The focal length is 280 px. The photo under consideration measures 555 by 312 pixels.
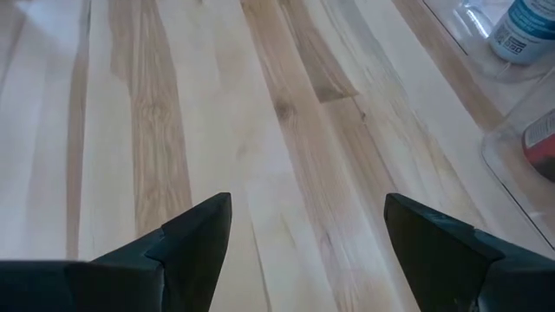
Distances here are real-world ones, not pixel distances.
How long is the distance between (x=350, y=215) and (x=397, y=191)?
4.5cm

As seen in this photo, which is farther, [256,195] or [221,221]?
[256,195]

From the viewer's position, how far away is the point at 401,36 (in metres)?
0.309

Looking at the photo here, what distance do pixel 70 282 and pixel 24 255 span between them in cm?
25.0

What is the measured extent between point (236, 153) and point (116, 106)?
0.437ft

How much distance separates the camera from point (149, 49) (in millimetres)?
307

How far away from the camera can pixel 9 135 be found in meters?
0.260

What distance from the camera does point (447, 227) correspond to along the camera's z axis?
76mm

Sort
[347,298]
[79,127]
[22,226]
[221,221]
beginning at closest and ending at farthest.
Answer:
[221,221] → [347,298] → [22,226] → [79,127]

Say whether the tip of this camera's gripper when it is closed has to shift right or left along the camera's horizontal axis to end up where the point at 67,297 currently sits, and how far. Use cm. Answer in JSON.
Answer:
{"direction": "left", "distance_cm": 3.9}

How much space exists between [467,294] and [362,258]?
5.88 inches

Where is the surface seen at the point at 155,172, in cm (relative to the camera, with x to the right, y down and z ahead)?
(-11.0, 1.2, 24.1)

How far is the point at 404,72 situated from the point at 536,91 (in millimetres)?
127

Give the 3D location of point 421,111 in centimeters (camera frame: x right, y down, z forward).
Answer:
(13.0, -4.4, 26.5)

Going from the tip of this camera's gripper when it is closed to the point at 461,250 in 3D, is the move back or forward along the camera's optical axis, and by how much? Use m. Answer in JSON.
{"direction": "back", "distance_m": 0.043}

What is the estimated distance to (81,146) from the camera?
25.3 centimetres

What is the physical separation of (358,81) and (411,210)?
0.218m

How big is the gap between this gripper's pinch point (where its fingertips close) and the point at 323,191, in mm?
124

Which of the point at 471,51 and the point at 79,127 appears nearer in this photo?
the point at 79,127

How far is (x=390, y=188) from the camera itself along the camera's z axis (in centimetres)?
23.1

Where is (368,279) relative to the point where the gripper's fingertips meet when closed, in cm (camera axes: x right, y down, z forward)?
(5.0, 6.9, 9.1)

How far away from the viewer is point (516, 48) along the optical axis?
0.269 m

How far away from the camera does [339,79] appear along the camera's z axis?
0.931 ft

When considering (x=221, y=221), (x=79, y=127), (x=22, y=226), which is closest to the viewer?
(x=221, y=221)

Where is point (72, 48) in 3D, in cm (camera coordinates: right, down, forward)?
(-23.5, -12.1, 31.0)

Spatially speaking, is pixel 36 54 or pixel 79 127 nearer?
pixel 79 127

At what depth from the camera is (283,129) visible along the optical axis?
258 millimetres
